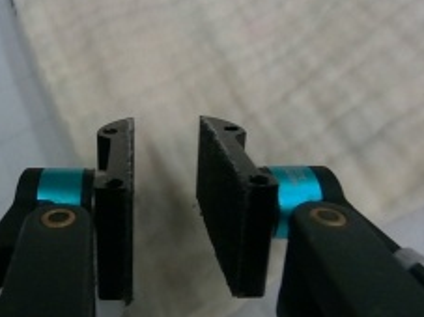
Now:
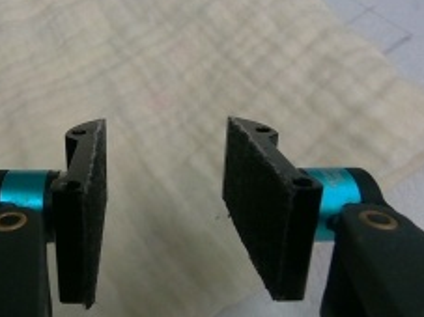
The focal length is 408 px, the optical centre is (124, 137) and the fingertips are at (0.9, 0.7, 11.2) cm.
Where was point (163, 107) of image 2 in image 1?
[258, 37]
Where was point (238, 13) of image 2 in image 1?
out of view
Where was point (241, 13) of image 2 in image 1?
out of view
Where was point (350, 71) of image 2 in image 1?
out of view
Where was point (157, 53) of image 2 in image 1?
out of view
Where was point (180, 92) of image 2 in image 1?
[278, 22]
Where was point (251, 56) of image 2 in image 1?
out of view
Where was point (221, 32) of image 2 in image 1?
out of view
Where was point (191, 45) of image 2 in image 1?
out of view
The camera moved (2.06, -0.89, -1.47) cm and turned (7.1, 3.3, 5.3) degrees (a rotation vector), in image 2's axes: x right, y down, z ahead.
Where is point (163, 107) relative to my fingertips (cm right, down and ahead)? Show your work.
In image 1: (258, 37)
Lens distortion: small
Corrected for the turn = (258, 37) rotated by (-7.1, -3.3, -5.3) degrees = (223, 80)
Parallax in x = 223 - 163 = 60 px
Pixels from centre = 223 - 124 = 99 px
Depth = (focal length × move right - pixels from centre × move ahead) / parallax = (408 × 2.06 - 99 × (-1.47)) / 60 = (840.48 - (-145.53)) / 60 = 986.01 / 60 = 16.4 cm
Right of the camera = (x - centre x) × depth / focal length = (163 - 124) × 16.4 / 408 = 1.6 cm
Down from the camera = (y - centre y) × depth / focal length = (107 - 137) × 16.4 / 408 = -1.2 cm
Offset = (right, down, depth) - fingertips = (1.6, -1.2, 16.4) - (0.9, 0.7, 11.2) = (0.7, -1.9, 5.2) cm
Between the fingers? no
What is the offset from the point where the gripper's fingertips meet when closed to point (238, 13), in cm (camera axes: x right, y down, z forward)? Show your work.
In image 1: out of view, so can't triangulate
Depth by eye ≈ 17.7 cm
Right of the camera = (x - centre x) × depth / focal length = (238 - 124) × 17.7 / 408 = 4.9 cm
Down from the camera = (y - centre y) × depth / focal length = (13 - 137) × 17.7 / 408 = -5.4 cm
Offset = (right, down, depth) - fingertips = (4.9, -5.4, 17.7) - (0.9, 0.7, 11.2) = (4.0, -6.1, 6.5) cm
Between the fingers? no
